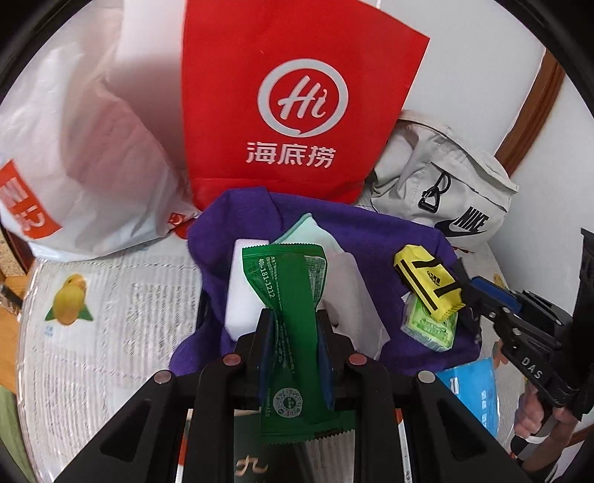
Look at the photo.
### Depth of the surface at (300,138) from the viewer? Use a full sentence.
The surface at (300,138) has a depth from the camera of 21 cm.

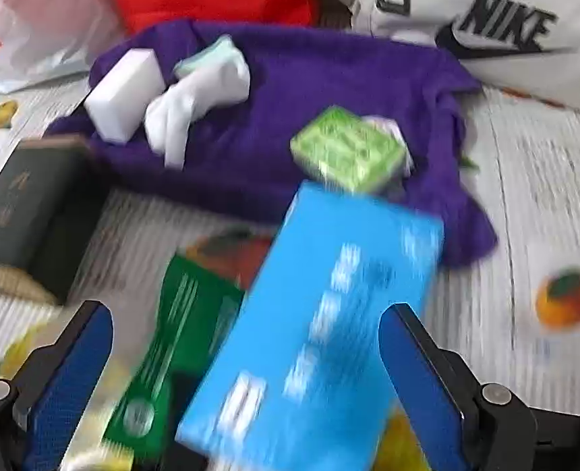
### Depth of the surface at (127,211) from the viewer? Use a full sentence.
The surface at (127,211) has a depth from the camera of 32 cm.

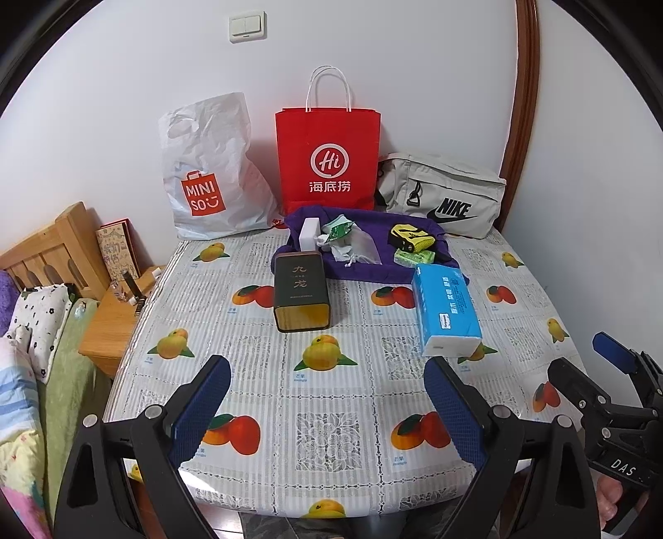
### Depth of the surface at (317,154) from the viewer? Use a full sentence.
The surface at (317,154) has a depth from the camera of 51 cm.

